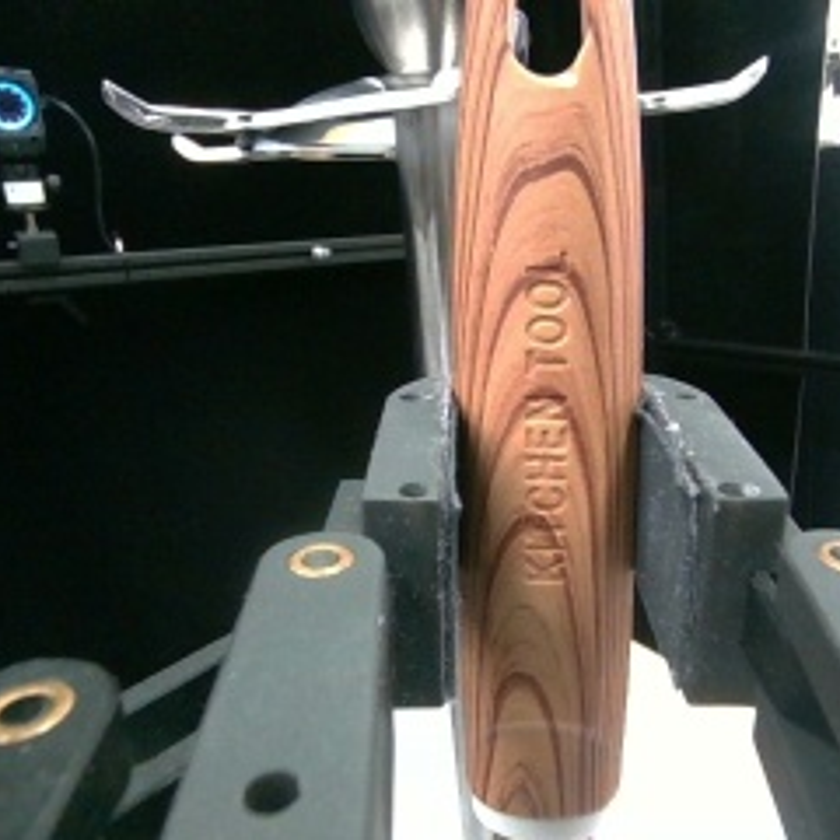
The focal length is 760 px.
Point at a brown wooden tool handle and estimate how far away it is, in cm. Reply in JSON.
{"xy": [547, 232], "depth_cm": 9.1}
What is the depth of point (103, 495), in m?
1.09
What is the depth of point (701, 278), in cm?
139.6
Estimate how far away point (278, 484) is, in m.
1.25
